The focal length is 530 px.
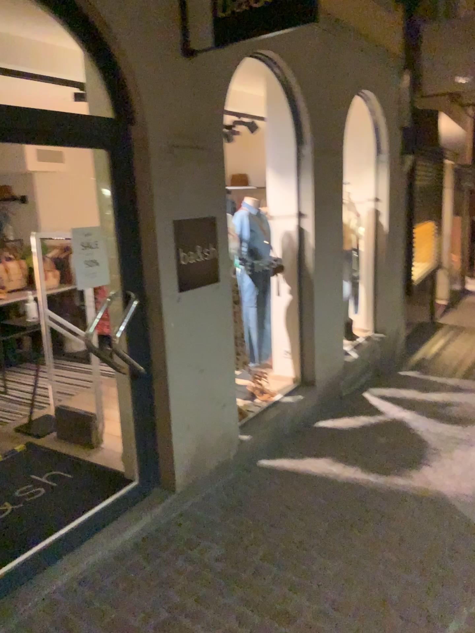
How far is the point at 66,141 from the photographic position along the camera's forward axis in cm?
239

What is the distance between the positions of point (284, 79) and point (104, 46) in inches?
71.3

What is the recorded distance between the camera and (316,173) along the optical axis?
14.2ft

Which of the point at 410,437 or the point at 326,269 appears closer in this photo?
the point at 410,437

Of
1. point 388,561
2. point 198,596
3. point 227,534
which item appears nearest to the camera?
point 198,596

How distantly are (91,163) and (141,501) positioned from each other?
1844mm

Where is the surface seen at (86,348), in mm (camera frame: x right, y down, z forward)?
(-1012, 264, 3564)

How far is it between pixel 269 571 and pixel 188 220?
1.86m

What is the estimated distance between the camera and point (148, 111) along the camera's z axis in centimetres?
264

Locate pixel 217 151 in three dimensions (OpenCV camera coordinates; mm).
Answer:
(-111, -938, 3119)

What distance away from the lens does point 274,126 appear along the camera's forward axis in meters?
4.33

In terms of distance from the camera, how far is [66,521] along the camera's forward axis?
2.80m

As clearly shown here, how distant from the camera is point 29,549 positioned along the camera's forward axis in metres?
2.51

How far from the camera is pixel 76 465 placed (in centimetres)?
344

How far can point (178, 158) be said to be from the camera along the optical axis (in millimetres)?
2857

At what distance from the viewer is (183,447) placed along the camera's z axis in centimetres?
312

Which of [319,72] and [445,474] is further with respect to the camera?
[319,72]

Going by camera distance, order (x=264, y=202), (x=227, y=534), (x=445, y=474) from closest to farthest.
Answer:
(x=227, y=534)
(x=445, y=474)
(x=264, y=202)

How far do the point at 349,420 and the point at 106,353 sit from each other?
228cm

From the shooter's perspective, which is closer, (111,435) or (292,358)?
(111,435)

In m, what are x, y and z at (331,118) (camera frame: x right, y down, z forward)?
(0.80, -1.61, 4.44)

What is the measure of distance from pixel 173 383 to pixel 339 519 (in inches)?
47.5

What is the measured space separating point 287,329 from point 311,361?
1.16 feet
